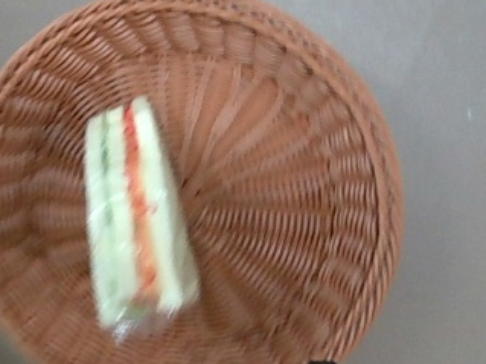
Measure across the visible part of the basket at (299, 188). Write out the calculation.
Physical span ≈ 28.8 cm
Opposite edges: (17, 343), (346, 64)
Span in the image = √((346 - 17)² + (343 - 64)²) = 431 px
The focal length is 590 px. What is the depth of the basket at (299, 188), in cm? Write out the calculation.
Depth = focal length · physical span / span in the image = 590 · 28.8 / 431 = 39.4 cm
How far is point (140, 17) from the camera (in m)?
0.366
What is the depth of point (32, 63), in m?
0.374
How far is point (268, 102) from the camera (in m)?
0.403
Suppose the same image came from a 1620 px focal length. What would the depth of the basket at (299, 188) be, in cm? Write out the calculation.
Depth = focal length · physical span / span in the image = 1620 · 28.8 / 431 = 108.3 cm
